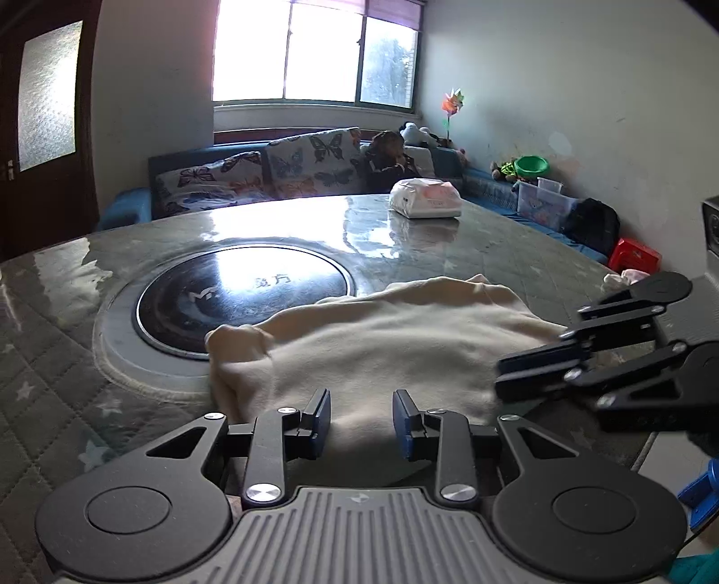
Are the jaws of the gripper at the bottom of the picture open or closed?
The gripper is open, with a gap between its two jaws.
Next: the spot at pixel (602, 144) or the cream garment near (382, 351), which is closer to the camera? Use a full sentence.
Between the spot at pixel (602, 144) and the cream garment near (382, 351), the one that comes first in depth is the cream garment near (382, 351).
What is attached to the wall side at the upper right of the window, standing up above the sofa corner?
A colorful toy pinwheel
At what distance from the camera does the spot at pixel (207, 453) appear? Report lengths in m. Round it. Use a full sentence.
Relative to the camera, the spot at pixel (207, 453) sits at a depth of 0.07 m.
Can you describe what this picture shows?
A black gripper faces a piece of cream fabric on a shiny table with a round dark inset, in a living room with a blue sofa, patterned cushions and a bright window behind.
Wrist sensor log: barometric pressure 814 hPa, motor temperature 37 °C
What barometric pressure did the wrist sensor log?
814 hPa
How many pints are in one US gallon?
8 pints
